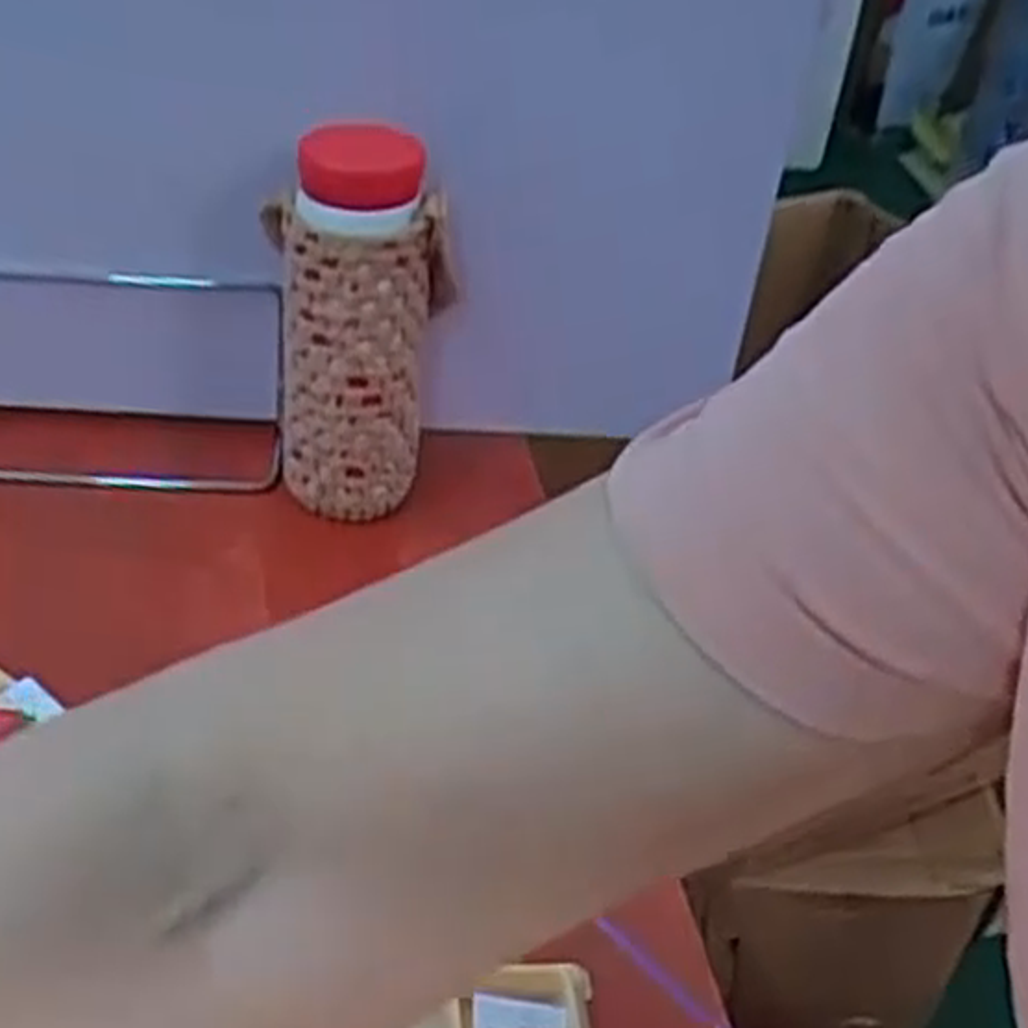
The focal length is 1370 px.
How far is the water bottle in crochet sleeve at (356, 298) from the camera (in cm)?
55.6
